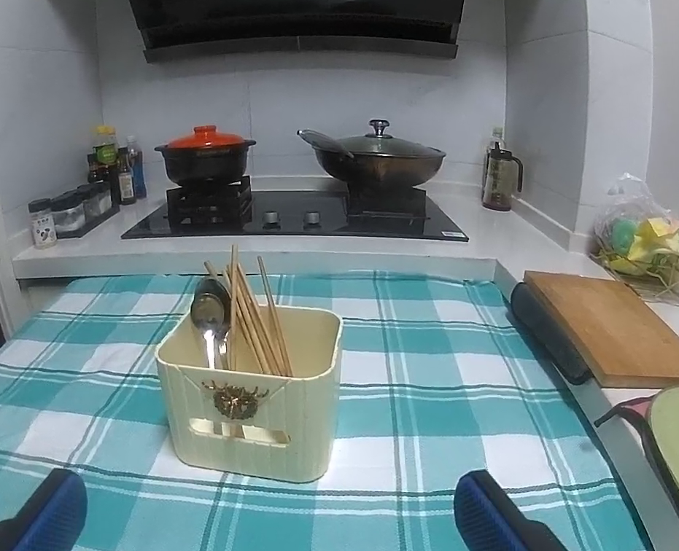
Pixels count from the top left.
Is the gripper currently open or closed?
The gripper is open, with its two fingers spread apart.
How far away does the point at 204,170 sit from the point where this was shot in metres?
1.014
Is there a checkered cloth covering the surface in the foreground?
Yes, there is.
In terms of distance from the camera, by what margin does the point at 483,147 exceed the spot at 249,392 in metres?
0.971
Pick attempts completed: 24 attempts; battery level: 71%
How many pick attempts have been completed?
24 attempts
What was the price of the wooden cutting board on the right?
The price of the cutting board cannot be determined from the photo.
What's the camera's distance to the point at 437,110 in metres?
1.284
